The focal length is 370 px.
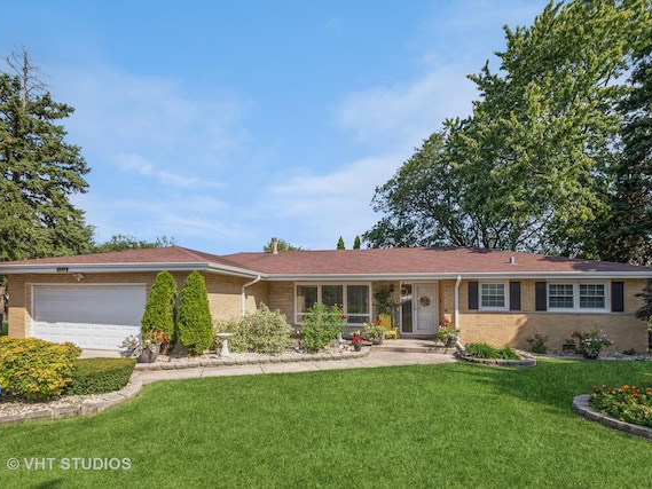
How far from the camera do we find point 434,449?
4626 millimetres

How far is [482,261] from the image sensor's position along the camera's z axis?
14064 millimetres

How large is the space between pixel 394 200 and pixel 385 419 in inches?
936

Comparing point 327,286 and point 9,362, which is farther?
point 327,286

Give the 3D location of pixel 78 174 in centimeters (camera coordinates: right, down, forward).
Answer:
(-1369, -386, 2060)

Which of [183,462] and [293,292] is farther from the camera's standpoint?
[293,292]

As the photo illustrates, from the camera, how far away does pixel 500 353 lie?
10.2 m

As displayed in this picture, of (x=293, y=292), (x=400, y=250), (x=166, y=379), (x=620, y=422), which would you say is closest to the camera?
(x=620, y=422)

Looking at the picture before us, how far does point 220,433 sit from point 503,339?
10.6 metres

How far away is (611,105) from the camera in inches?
707

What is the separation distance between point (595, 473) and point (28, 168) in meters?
23.4

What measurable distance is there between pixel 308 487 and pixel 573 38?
22.3m

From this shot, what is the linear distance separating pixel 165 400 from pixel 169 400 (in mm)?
61

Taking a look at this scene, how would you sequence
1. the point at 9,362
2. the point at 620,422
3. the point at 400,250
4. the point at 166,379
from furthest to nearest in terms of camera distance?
the point at 400,250
the point at 166,379
the point at 9,362
the point at 620,422

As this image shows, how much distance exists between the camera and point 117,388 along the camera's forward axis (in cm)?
720

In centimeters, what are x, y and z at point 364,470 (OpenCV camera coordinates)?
(45, 256, 413)

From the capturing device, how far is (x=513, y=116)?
17.1m

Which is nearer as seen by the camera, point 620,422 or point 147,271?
point 620,422

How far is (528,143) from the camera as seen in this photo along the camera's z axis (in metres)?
16.9

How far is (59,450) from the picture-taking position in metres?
4.78

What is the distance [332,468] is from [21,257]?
18157 mm

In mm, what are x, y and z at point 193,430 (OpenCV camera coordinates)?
(-1921, 2694, 5344)

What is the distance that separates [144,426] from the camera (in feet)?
18.0
